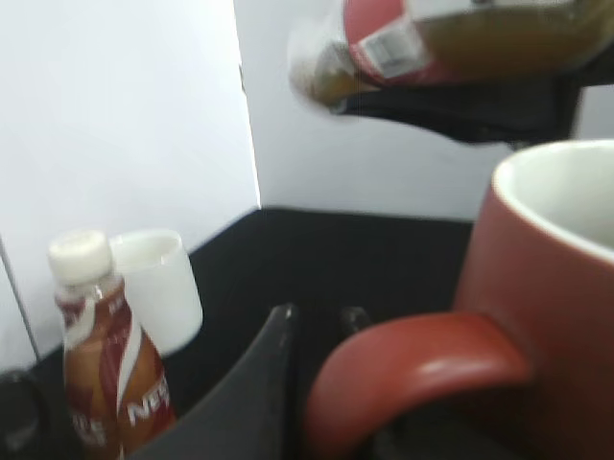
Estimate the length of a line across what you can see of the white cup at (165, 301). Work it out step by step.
Actual span ≈ 12.4 cm
Endpoints: (140, 231), (182, 347)
Span in the image = √((182 − 140)² + (347 − 231)²) = 123 px
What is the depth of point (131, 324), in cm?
28.0
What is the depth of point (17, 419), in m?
0.314
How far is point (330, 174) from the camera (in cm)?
71.2
